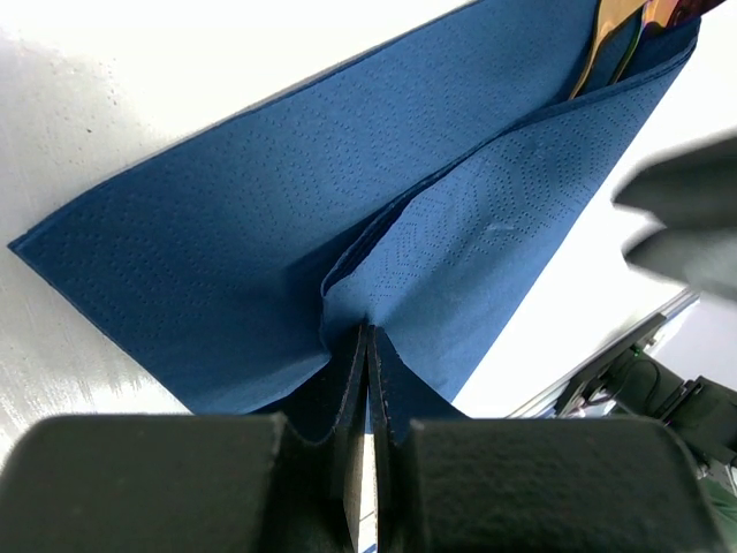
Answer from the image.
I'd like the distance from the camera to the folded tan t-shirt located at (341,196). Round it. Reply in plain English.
I can't spot any folded tan t-shirt.
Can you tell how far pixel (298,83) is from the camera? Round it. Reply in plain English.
Along the camera's viewing axis, pixel (298,83) is 8 centimeters out.
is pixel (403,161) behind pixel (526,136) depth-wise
No
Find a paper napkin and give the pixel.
(230,230)
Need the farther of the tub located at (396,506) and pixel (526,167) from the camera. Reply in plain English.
I can't tell, because I don't see any tub.
